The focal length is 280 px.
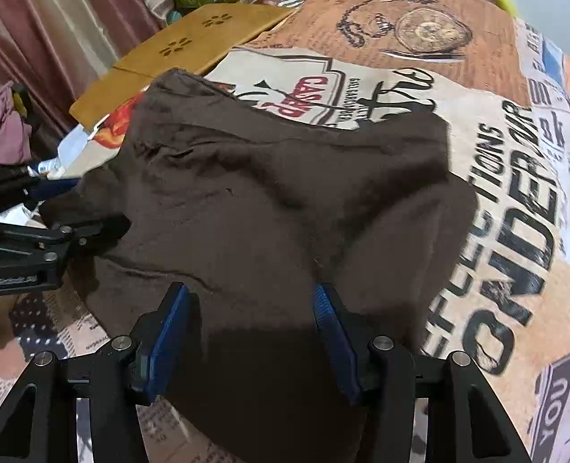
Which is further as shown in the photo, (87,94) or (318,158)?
(87,94)

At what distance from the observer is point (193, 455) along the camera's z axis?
0.265 feet

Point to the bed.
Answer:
(518, 203)

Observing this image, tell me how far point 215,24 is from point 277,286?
2.139 ft

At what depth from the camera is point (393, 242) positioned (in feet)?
0.382

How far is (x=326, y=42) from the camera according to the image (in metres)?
0.337

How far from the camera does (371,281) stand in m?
0.113

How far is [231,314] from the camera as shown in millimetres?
120

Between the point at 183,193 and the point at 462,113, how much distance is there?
230 millimetres

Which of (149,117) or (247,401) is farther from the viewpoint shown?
(149,117)

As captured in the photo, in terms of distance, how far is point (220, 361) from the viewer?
0.355 feet

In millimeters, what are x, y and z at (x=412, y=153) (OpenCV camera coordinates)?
(66, -38, 127)

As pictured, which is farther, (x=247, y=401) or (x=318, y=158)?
(x=318, y=158)

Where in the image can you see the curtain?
(33, 15)

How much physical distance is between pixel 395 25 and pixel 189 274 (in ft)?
1.517

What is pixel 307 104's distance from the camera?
270 mm

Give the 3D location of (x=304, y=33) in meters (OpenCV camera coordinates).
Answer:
(0.040, -0.302, 0.350)

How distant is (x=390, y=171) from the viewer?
123mm

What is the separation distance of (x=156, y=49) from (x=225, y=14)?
199 millimetres
